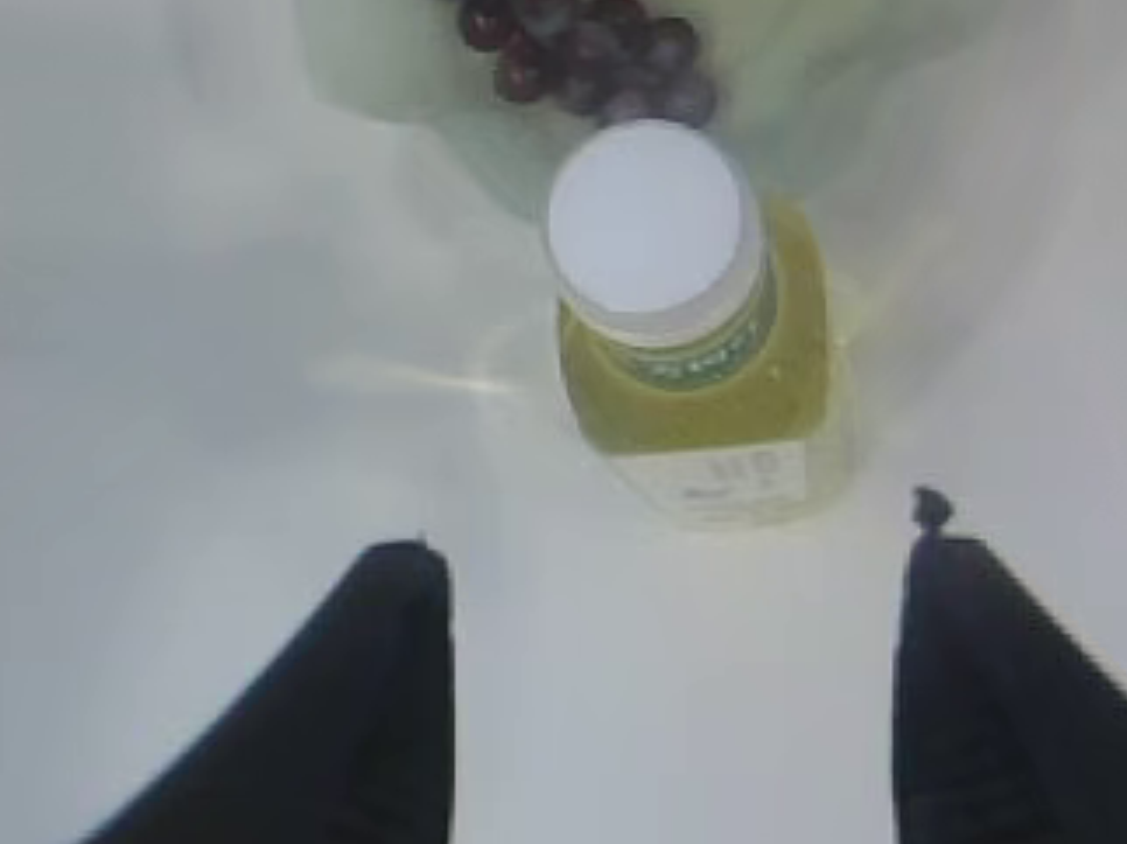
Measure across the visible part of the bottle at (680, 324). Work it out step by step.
Real span ≈ 5.9 cm
Edge pixels: (561, 339), (825, 308)
Apparent span = sqrt((825 - 561)^2 + (339 - 308)^2) = 266 px
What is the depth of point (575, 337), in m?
0.380
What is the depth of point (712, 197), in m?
0.318
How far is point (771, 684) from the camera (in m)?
0.490
